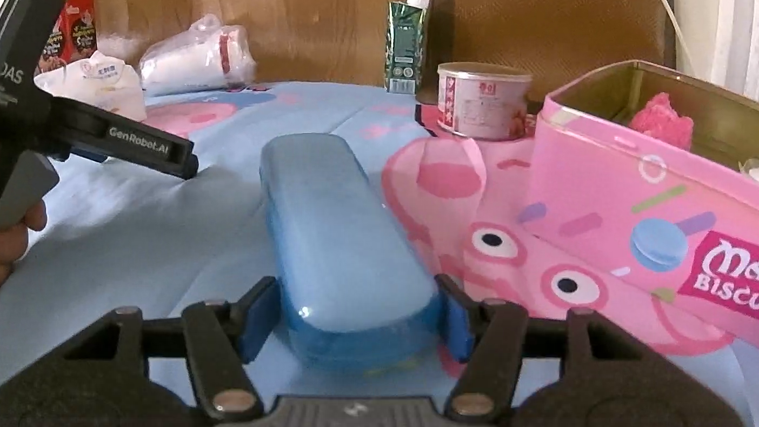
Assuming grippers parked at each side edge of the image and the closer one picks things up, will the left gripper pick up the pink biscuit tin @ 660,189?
No

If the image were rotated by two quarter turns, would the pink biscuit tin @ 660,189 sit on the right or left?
Left

